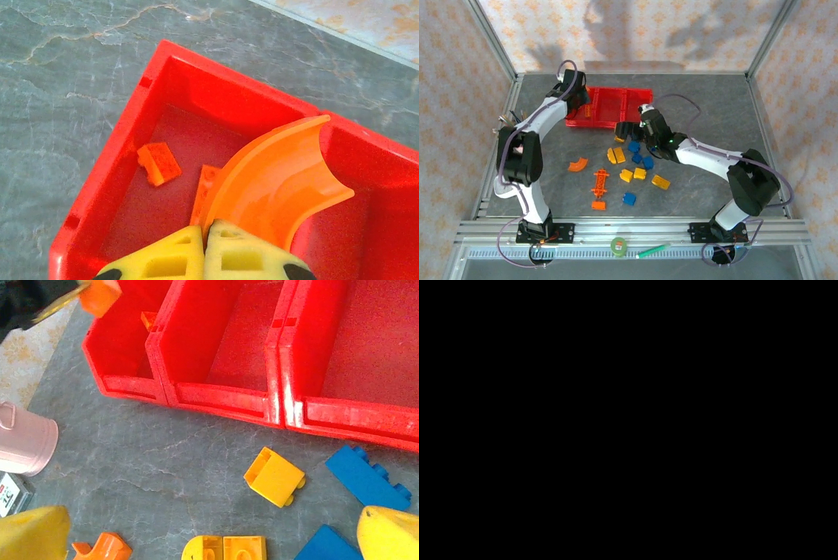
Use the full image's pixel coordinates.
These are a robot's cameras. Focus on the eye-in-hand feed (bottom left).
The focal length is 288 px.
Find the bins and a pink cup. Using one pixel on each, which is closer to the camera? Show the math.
Bins: at (284, 340), depth ~ 18.2 cm
Pink cup: at (12, 444), depth ~ 37.5 cm
Depths: 18.2 < 37.5
Closer to the camera: bins
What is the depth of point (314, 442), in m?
0.229
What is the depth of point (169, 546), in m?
0.261
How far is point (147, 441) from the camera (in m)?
0.326
